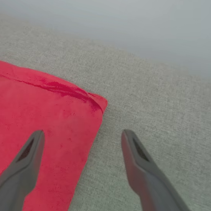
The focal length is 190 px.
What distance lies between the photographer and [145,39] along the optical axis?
1.203 feet

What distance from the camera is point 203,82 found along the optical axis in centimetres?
26.7

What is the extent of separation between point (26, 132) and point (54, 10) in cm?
26.9

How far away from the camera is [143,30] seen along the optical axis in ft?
1.15

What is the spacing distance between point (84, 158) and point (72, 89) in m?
0.08

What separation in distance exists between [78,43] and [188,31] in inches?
7.36

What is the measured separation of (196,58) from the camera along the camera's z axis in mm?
375

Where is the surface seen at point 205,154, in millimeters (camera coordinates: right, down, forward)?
(104, 51, 217)

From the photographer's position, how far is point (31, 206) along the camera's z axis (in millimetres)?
163

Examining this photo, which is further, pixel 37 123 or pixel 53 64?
pixel 53 64

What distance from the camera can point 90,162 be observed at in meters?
0.19

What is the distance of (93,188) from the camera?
179 mm

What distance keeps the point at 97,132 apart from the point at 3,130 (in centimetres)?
9.9

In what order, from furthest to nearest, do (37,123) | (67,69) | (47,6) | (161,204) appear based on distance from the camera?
(47,6)
(67,69)
(37,123)
(161,204)

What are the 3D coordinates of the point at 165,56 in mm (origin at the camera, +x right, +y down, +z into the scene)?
(115, -95, 388)

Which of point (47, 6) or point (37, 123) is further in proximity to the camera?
point (47, 6)

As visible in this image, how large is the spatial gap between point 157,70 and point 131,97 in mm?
59

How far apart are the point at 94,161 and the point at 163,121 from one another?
0.09m

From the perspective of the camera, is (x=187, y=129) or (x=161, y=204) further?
(x=187, y=129)

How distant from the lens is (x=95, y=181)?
0.598 ft

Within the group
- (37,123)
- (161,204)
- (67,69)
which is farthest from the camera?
(67,69)

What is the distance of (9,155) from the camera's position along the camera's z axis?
17.8cm

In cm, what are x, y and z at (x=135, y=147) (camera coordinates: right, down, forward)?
(1.4, 2.1, 9.6)
